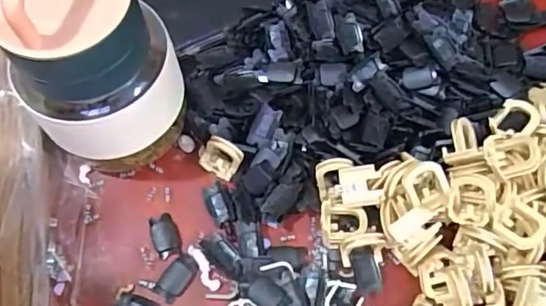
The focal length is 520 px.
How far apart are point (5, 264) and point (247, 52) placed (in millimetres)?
170

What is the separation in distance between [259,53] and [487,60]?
0.437ft

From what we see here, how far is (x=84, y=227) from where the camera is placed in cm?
28.9

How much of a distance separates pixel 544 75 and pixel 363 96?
10.9cm

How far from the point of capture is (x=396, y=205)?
0.269m

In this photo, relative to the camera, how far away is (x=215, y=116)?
0.299 m

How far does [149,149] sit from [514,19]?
0.248 meters

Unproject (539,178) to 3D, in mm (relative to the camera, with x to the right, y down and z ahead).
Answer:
(136, 13, 264)

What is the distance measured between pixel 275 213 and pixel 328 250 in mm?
34

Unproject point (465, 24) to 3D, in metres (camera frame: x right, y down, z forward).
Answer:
(0.117, -0.078, 0.312)

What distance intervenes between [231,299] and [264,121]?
3.79 inches

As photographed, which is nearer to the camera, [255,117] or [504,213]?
[504,213]

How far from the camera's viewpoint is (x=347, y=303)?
0.872 ft

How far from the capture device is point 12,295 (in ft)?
0.869

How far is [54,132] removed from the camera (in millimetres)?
267

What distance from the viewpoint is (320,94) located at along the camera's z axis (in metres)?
0.290

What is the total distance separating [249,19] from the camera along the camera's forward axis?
1.004 feet

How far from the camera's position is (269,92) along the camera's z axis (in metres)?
0.292

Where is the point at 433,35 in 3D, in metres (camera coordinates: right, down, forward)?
(0.091, -0.067, 0.293)

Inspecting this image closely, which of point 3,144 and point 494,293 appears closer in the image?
point 494,293
